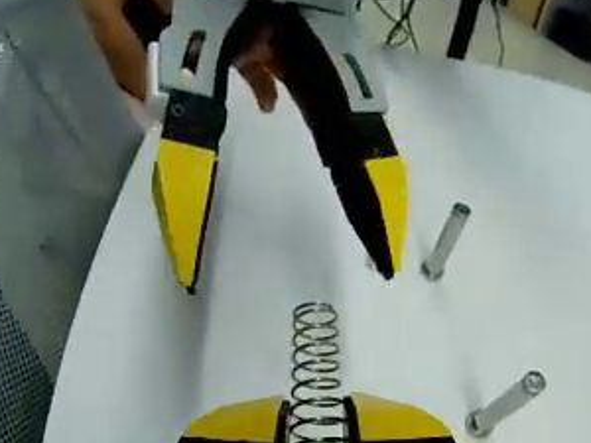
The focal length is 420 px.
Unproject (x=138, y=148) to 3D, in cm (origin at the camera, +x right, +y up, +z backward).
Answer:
(-13.9, 6.4, -34.7)

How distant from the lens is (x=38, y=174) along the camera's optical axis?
24.0cm

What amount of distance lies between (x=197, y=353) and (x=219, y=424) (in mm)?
128

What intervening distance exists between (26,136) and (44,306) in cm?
11.2

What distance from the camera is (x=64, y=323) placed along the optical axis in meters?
0.237

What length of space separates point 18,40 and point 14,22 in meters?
0.014

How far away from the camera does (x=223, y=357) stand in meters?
0.211

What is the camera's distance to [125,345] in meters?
0.207

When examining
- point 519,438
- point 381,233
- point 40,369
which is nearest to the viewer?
point 381,233

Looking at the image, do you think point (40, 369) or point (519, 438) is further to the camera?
point (40, 369)

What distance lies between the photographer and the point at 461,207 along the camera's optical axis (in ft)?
0.755

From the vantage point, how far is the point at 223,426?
0.089 meters

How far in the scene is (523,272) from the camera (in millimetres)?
279

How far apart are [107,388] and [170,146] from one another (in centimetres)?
13.4

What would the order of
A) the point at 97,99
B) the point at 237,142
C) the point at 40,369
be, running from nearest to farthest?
the point at 40,369, the point at 97,99, the point at 237,142

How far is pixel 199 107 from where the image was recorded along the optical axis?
0.145 m

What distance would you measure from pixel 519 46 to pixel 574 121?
12.490ft

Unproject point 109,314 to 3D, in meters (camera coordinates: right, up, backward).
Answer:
(-0.107, -0.053, -0.219)

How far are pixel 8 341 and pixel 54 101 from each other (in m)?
0.169

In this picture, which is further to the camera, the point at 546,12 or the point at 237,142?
the point at 546,12

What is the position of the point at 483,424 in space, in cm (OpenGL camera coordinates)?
(9.6, -10.5, -18.1)

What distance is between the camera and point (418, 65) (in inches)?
21.72

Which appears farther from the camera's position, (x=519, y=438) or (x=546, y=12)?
(x=546, y=12)
